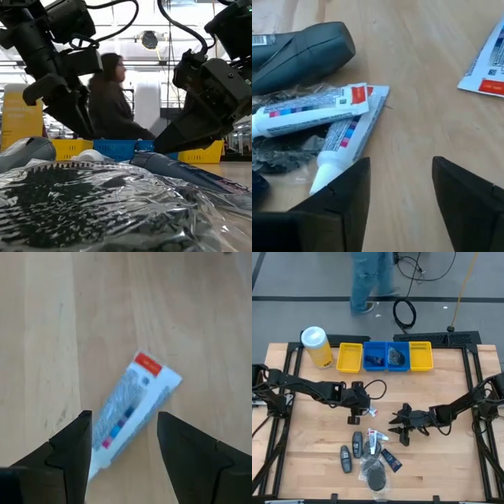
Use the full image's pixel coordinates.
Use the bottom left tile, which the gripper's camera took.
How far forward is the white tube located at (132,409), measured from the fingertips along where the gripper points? around 0.042 m
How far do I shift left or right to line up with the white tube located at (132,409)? 0.010 m right
